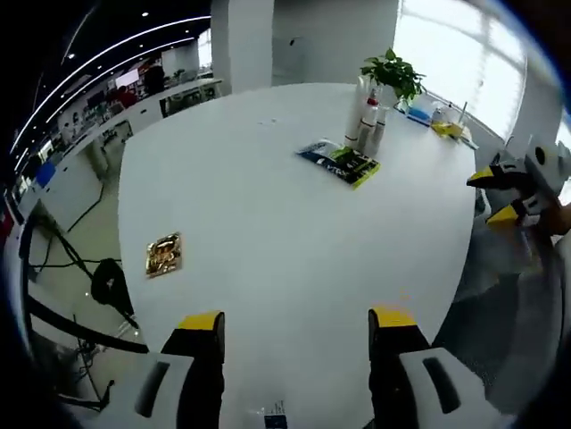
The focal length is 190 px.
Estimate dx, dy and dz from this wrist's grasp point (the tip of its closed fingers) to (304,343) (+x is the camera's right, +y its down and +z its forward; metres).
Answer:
(0.013, 0.065, 0.036)

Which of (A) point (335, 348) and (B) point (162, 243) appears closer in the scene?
(A) point (335, 348)

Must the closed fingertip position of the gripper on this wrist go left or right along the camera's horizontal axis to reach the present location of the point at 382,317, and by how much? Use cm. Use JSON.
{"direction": "right", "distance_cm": 4.8}

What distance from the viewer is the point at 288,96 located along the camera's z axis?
0.71 metres

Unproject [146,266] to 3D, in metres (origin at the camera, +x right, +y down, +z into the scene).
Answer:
(-0.204, 0.055, 0.198)

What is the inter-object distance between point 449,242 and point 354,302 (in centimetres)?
21.4

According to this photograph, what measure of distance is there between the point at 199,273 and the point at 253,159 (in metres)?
0.25

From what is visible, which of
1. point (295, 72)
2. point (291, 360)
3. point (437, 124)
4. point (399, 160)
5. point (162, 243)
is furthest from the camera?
point (295, 72)

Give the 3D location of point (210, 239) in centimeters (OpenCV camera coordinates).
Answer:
(-11.2, 1.7, 23.4)

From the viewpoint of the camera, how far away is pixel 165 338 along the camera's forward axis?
0.478 ft

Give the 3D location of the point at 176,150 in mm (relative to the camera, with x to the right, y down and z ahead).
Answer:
(-311, -200, 398)

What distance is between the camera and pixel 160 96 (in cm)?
142.7

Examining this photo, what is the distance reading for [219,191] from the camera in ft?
0.96

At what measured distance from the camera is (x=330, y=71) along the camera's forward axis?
6.766 feet

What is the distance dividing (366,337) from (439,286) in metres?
0.14

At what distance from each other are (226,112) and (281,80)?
3.02 m

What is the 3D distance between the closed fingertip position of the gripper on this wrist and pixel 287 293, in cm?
7.4

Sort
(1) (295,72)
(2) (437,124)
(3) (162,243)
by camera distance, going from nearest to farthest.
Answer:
(3) (162,243) → (2) (437,124) → (1) (295,72)

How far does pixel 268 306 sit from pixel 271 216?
0.12 m

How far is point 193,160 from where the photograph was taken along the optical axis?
0.36m

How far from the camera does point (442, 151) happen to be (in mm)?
490

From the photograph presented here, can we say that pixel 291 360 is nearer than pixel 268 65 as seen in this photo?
Yes

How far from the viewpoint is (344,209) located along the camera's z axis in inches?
10.85

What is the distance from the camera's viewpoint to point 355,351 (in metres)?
0.15

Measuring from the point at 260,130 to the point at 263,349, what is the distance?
482 millimetres

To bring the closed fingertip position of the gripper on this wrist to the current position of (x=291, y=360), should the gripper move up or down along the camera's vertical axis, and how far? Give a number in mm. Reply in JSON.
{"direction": "down", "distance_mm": 78}
